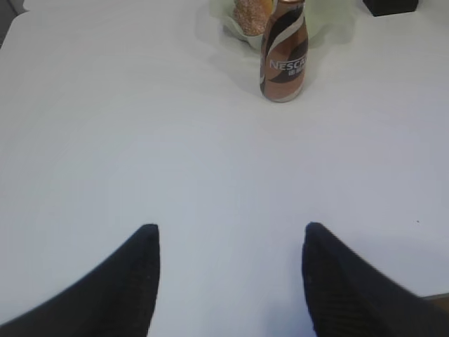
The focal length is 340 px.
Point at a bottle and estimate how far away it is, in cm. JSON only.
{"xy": [285, 38], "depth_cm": 38.8}
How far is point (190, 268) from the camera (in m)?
0.33
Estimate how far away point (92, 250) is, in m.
0.35
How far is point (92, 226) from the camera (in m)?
0.36
